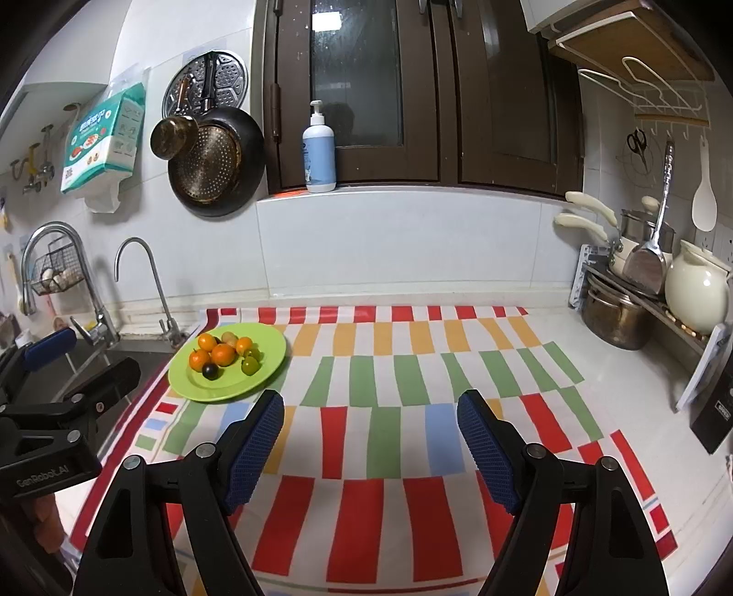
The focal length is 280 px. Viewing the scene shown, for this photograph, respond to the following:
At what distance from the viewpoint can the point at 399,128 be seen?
0.49 meters

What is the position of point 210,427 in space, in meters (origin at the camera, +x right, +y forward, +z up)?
(-0.216, 0.312, -0.150)

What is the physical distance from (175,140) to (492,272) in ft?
2.23

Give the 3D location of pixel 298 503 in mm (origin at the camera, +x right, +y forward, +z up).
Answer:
(-73, 232, -189)

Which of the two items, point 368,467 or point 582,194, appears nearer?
point 368,467

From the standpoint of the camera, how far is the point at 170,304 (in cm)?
57.1

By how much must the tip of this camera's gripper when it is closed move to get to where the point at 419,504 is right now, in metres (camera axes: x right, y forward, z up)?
(0.047, 0.101, -0.149)

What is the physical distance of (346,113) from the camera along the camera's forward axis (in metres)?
0.47

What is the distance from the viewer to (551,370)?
38.8 cm

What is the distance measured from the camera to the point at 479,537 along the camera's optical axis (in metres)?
0.19

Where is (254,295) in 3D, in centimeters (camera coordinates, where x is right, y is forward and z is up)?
(-25.1, 57.4, 4.4)

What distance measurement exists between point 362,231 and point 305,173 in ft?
0.52

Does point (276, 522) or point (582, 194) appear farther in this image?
point (582, 194)

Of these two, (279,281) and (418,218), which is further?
(279,281)

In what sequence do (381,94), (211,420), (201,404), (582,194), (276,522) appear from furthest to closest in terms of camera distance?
1. (381,94)
2. (582,194)
3. (201,404)
4. (211,420)
5. (276,522)

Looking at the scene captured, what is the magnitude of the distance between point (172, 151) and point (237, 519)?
56.2cm

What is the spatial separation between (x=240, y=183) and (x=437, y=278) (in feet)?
1.41

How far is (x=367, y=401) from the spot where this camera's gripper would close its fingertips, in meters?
0.25

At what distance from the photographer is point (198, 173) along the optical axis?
0.41 m

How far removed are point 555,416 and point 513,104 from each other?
0.63m

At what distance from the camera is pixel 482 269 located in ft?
1.84

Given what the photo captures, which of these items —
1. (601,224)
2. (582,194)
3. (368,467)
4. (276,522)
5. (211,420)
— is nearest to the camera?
(276,522)

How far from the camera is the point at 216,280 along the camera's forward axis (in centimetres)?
55.8

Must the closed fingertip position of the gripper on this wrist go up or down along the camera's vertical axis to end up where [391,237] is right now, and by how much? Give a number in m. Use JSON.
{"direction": "up", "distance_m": 0.185}

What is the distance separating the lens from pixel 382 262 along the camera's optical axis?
0.55 m

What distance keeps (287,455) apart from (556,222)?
64.4 centimetres

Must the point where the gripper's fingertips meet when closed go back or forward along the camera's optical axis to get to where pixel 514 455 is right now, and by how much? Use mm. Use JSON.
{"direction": "back", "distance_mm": 60}
